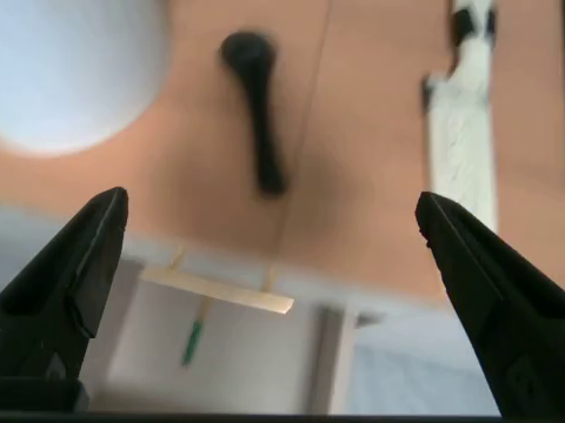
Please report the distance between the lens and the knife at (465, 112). 0.315 m
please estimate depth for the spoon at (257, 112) 0.281 m
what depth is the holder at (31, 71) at 0.186 m
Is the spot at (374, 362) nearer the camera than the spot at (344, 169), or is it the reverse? the spot at (344, 169)
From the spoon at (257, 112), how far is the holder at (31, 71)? 0.146 m
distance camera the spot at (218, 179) 0.278 m
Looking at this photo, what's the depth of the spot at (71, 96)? 0.215 m
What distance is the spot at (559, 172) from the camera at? 0.320 m
